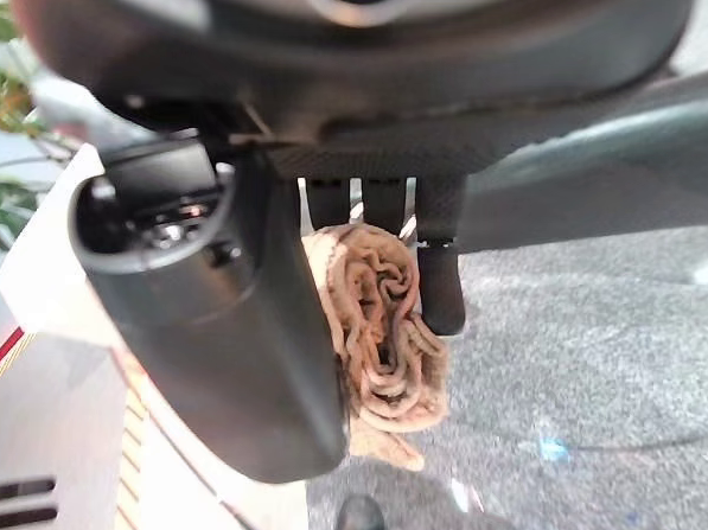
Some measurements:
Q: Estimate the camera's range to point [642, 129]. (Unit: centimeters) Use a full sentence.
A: The distance from the camera to point [642, 129] is 16.3 centimeters.
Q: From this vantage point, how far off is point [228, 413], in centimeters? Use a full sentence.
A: Looking through the camera, point [228, 413] is about 7.4 centimeters away.
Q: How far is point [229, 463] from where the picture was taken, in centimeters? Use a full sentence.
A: Point [229, 463] appears at a camera distance of 8.6 centimeters.
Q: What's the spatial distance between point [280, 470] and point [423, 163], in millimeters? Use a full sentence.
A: The real-world distance between point [280, 470] and point [423, 163] is approximately 81 millimeters.
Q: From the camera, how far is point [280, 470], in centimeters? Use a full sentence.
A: The range from the camera to point [280, 470] is 9.0 centimeters.
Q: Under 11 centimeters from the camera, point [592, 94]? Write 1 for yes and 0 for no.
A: 1
